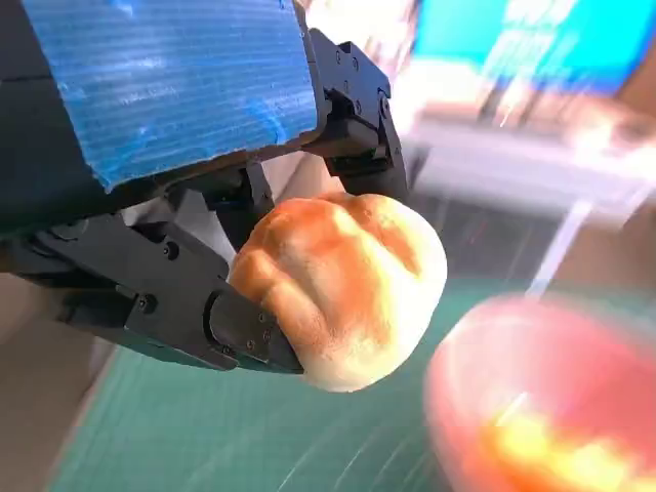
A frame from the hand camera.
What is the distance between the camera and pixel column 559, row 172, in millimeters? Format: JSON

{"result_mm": 921}

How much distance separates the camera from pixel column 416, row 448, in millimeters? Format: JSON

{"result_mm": 303}

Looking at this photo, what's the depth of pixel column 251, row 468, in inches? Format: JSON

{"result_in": 10.6}

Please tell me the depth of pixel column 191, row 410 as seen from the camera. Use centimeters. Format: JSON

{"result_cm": 29.9}

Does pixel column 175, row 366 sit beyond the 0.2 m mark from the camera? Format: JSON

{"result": true}

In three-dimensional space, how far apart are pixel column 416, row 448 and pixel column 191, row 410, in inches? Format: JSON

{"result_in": 6.8}

